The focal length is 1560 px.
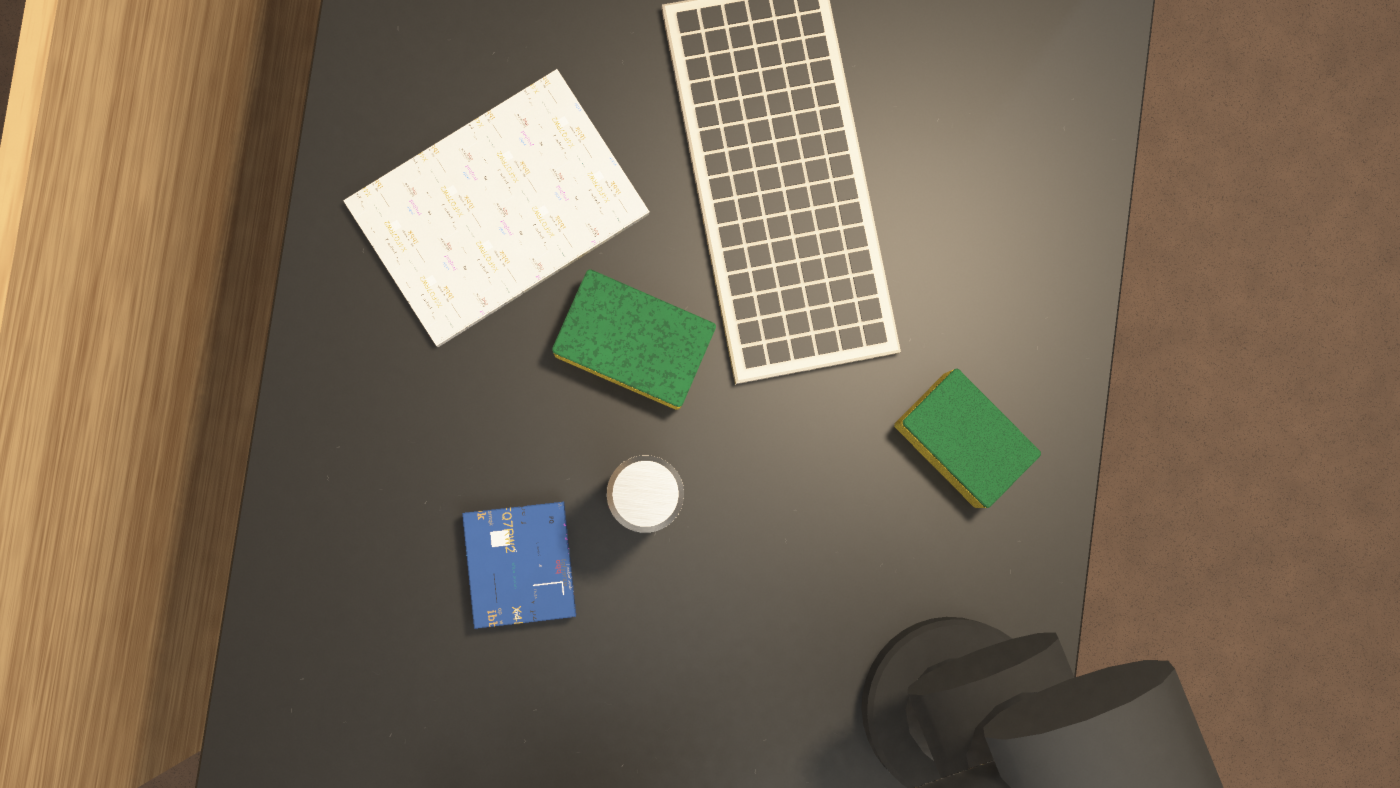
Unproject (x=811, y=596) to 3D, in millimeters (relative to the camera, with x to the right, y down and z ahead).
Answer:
(86, 156, 1203)

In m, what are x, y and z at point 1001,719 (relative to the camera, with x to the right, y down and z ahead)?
(0.160, 0.173, 0.831)

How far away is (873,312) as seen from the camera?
1204 millimetres

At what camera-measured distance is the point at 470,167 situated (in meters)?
1.200

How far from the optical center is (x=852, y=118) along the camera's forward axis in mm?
1218

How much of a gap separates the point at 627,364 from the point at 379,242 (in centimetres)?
21.3

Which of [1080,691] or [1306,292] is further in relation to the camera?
[1306,292]

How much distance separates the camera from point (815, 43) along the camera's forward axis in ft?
3.992

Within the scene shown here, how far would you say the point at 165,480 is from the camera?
4.614 feet

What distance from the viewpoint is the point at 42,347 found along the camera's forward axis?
1.072 metres

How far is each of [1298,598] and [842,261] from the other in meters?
1.151

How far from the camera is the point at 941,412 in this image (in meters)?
1.177

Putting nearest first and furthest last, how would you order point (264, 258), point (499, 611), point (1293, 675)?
point (499, 611) → point (264, 258) → point (1293, 675)

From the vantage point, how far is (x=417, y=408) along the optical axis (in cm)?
119.7

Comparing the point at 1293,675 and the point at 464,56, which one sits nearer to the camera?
the point at 464,56

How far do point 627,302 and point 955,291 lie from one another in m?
0.260

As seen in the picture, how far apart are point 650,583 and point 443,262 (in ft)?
0.957
